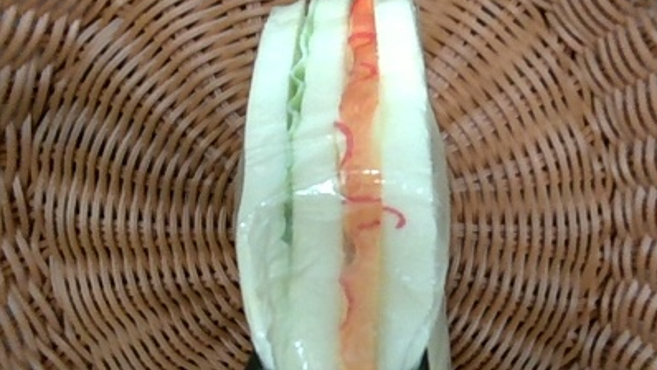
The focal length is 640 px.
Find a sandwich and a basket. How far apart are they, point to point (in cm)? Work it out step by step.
Sandwich: at (340, 246), depth: about 14.4 cm
Basket: at (56, 182), depth: about 23.9 cm
Offset across the image: about 11.5 cm
Depth offset = 23.9 - 14.4 = 9.5 cm
Straight-line distance = sqrt(offset across the image^2 + depth offset^2) = sqrt(11.5^2 + 9.5^2) = 14.9 cm
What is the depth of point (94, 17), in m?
0.228
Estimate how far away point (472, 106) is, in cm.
22.9
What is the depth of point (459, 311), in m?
0.241
